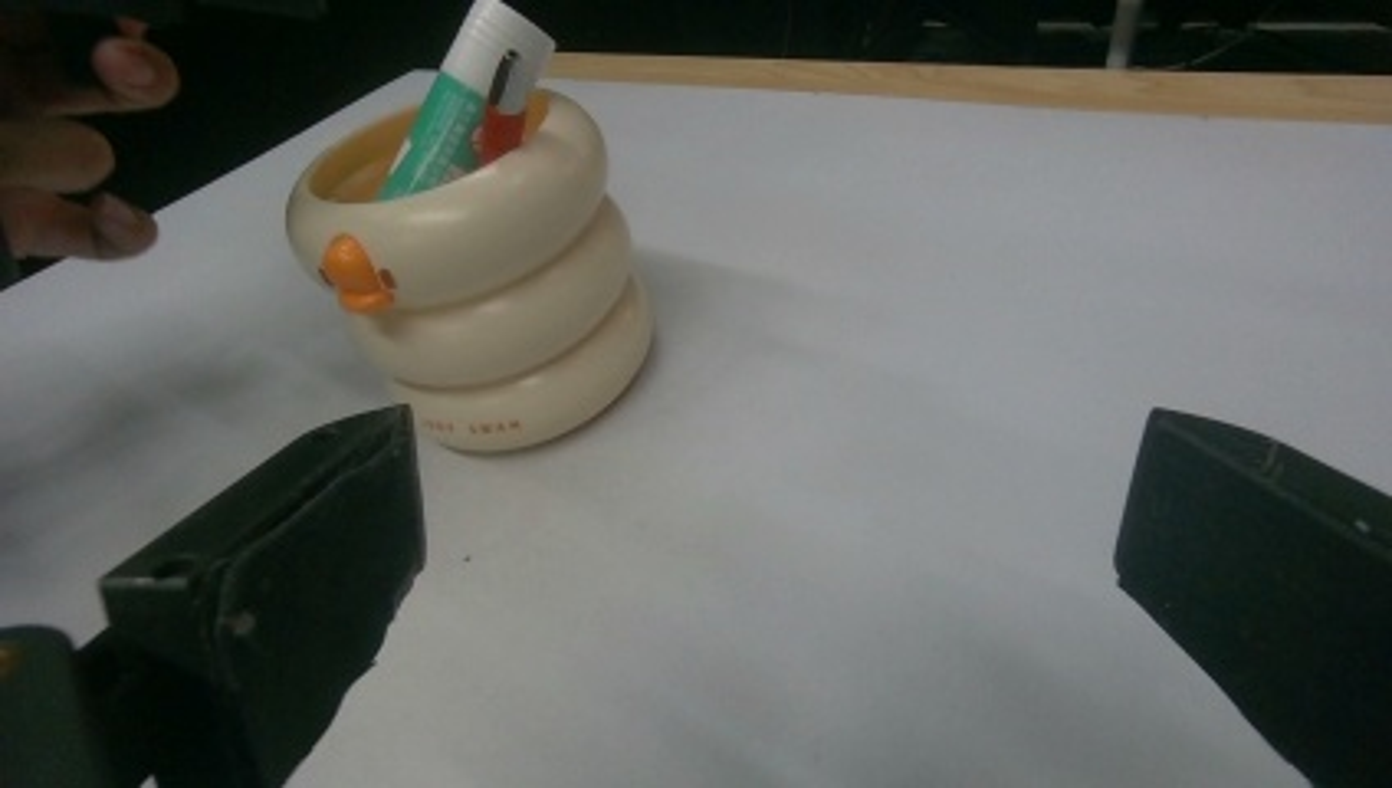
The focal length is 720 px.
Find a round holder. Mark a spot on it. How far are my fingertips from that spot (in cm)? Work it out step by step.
Where the fingertips would meet: at (751, 435), depth: about 11.2 cm
Round holder: at (477, 270), depth: about 20.1 cm
Ahead = object depth - fingertip depth = 20.1 - 11.2 = 8.9 cm
Right of the fingertips: about -7.0 cm
Down from the fingertips: about -4.1 cm
Total distance = sqrt(ahead^2 + right^2 + down^2) = sqrt(8.9^2 + (-7.0)^2 + (-4.1)^2) = 12.0 cm
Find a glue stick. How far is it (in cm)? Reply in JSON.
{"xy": [438, 155], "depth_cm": 20.0}
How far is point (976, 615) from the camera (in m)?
0.18
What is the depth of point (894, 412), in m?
0.24
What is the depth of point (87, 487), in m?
0.29
